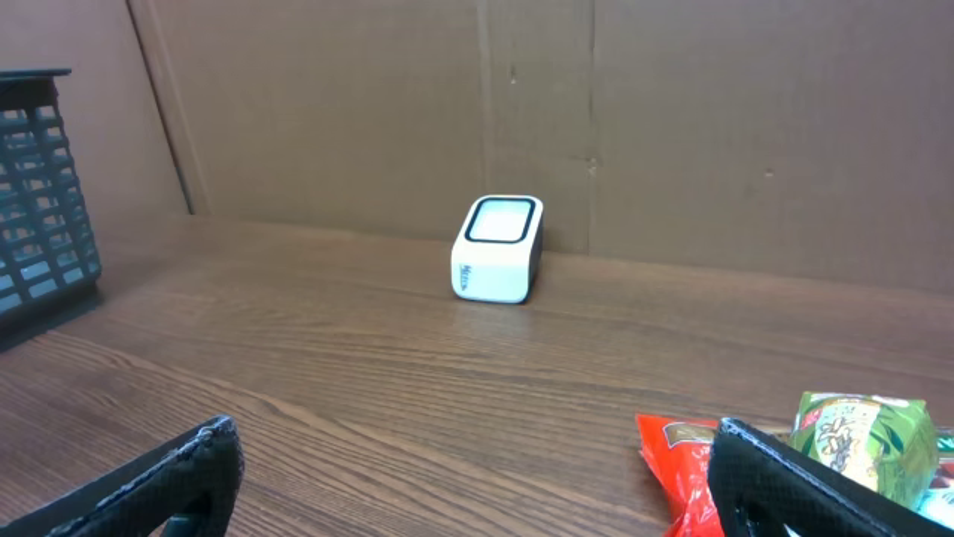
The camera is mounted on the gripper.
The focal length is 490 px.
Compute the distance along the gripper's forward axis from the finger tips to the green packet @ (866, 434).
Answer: 9.4 cm
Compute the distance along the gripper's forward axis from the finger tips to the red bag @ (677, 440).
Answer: 14.8 cm
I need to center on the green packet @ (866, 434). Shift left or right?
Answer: Right
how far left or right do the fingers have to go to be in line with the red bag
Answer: 12.2 cm to the right
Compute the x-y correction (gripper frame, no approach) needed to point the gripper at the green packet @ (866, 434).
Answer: 17.7 cm to the right, 8.7 cm down
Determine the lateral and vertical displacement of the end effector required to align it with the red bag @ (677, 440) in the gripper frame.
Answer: 12.2 cm to the right, 14.3 cm down
